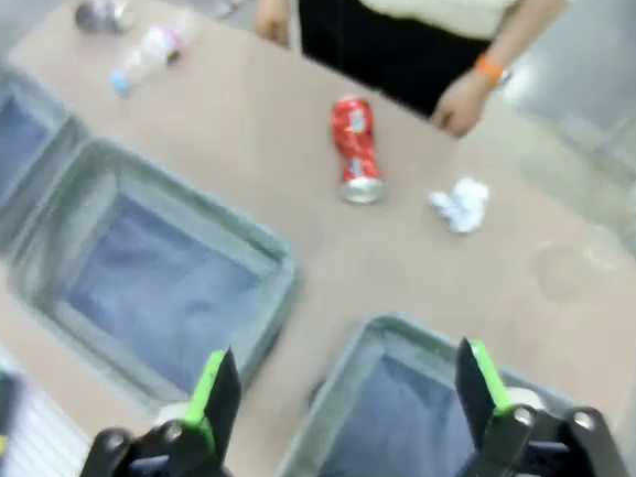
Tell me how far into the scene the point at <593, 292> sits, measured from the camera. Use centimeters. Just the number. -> 46.0
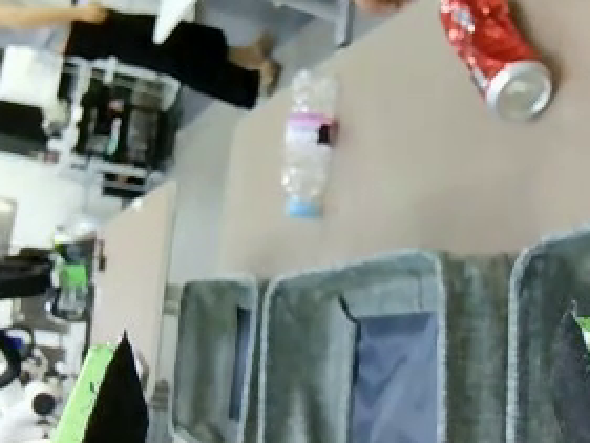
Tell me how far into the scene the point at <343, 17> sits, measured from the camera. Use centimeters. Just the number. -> 316.0
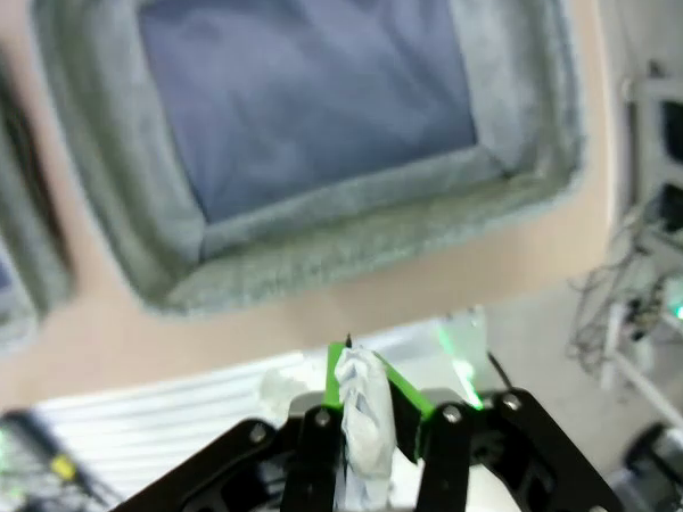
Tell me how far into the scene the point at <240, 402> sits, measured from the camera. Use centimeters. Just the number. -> 53.3
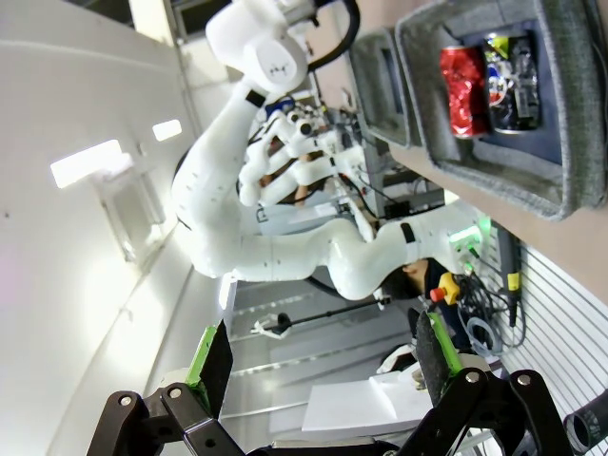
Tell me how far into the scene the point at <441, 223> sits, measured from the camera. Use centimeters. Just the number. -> 81.3
